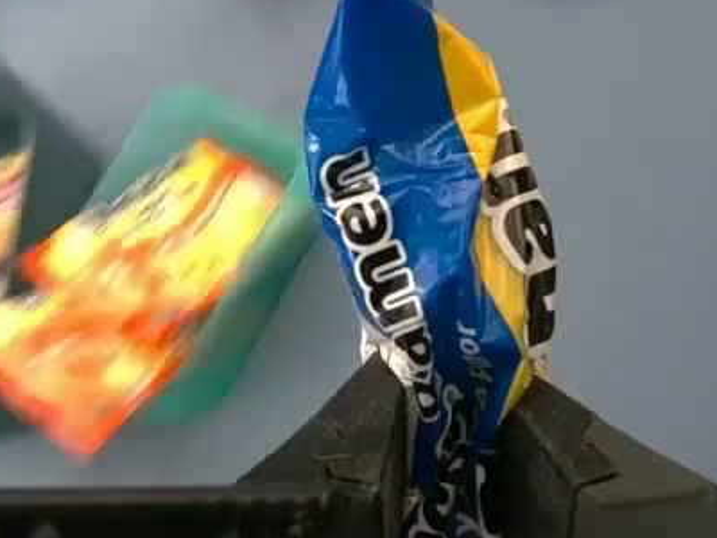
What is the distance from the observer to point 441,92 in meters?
0.085

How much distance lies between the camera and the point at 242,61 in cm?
45.6

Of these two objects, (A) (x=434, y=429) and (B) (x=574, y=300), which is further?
(B) (x=574, y=300)

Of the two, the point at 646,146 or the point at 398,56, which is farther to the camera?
the point at 646,146

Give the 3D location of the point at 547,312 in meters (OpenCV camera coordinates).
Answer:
(0.027, 0.006, 0.081)

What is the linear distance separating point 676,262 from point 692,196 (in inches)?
1.63

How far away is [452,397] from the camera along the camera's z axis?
8.2 cm

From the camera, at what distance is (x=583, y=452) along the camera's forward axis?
6.4 cm

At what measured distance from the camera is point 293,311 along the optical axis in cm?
38.4

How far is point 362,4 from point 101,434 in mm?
269

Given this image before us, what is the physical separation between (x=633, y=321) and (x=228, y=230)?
24.1cm

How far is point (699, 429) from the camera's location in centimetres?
29.3

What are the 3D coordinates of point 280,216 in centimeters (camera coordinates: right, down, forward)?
(-4.6, -3.2, 35.2)

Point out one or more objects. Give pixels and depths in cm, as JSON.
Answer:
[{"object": "yellow-and-blue noodle packet", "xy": [425, 225], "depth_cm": 8.0}]

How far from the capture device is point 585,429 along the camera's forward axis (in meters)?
0.070

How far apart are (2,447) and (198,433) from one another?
0.158 meters

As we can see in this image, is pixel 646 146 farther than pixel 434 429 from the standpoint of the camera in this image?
Yes

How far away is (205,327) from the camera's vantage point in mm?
331
